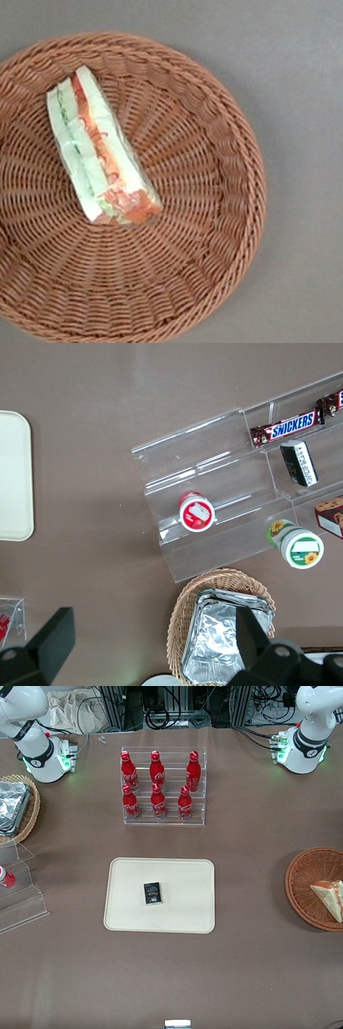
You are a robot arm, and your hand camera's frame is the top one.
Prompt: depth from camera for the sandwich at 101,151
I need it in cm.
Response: 44.5 centimetres or so.

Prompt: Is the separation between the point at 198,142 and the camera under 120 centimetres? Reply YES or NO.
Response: YES

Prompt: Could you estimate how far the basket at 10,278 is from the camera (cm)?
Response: The camera is 53.8 centimetres from the basket at 10,278.

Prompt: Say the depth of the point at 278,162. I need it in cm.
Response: 55.2 centimetres or so.

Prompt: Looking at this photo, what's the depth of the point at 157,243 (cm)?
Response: Approximately 55.2 centimetres.

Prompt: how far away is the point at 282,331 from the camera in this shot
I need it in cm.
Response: Roughly 58.4 centimetres.

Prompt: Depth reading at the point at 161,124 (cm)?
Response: Its depth is about 52.8 centimetres.

